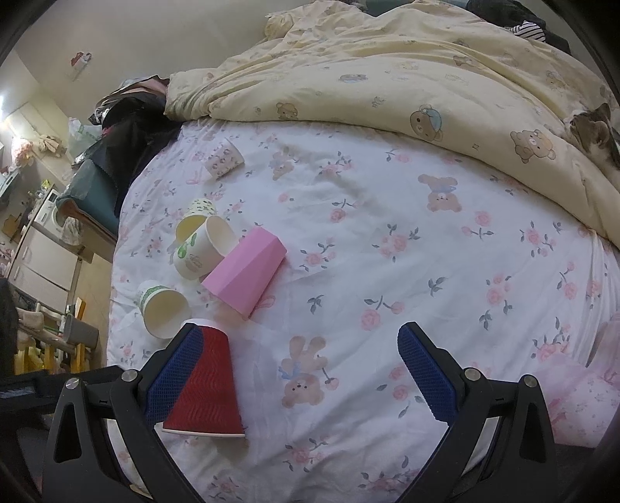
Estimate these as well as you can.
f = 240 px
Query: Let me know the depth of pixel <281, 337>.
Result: 24.8 cm
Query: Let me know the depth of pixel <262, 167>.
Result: 41.6 cm
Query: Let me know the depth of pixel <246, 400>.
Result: 22.2 cm
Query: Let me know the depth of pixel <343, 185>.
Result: 31.6 cm
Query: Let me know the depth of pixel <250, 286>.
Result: 24.9 cm
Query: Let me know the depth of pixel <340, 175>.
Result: 32.4 cm
